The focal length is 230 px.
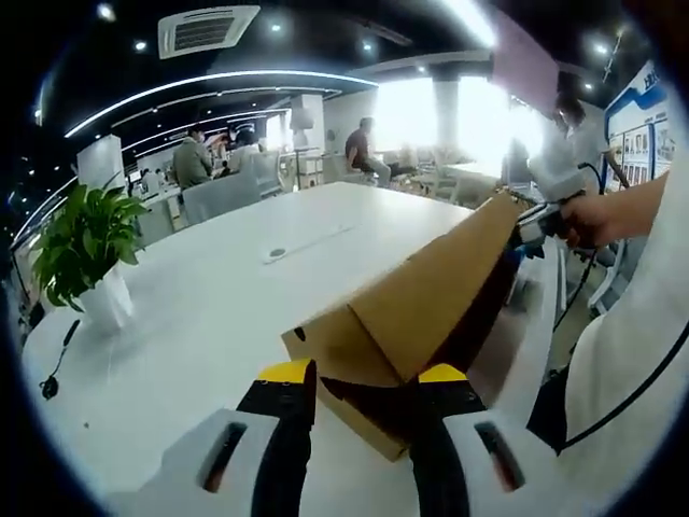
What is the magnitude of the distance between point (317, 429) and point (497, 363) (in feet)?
0.83

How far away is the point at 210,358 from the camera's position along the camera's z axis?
27.5 cm

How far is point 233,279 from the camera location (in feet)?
1.49

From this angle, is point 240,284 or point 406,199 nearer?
point 240,284

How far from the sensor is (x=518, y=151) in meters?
0.74

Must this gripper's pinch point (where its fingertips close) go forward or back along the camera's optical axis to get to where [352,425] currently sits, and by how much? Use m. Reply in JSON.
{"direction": "forward", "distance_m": 0.063}

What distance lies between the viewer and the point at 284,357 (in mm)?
289

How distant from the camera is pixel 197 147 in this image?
1.81 m

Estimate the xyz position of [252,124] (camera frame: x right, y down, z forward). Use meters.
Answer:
(-1.557, -2.070, 2.682)

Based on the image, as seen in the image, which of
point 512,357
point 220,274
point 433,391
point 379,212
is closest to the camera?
point 433,391

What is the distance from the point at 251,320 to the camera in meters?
0.35

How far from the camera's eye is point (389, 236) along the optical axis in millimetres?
612

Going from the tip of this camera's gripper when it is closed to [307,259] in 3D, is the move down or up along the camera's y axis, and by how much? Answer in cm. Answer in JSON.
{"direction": "up", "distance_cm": 6.1}

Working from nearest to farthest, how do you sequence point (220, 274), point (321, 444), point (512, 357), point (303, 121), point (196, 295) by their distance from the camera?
point (321, 444) → point (512, 357) → point (196, 295) → point (220, 274) → point (303, 121)

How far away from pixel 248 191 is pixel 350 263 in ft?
3.16

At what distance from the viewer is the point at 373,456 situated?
0.566ft

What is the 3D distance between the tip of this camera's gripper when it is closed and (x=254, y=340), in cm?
25.3

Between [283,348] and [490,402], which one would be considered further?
[283,348]

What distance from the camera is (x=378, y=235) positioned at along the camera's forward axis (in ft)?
2.03

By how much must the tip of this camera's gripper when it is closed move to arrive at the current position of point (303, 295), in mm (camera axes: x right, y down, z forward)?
(-96, 8, 284)

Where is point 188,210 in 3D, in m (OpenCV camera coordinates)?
(-0.881, -0.277, 0.936)

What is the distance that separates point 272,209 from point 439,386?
3.054ft

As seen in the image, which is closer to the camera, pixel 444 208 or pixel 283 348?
pixel 283 348

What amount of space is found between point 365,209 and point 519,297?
596 millimetres

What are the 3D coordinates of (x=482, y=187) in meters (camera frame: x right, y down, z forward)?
(1.243, -0.745, 1.925)

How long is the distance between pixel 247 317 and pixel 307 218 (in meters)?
0.47

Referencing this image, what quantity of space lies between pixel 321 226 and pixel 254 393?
2.094 feet
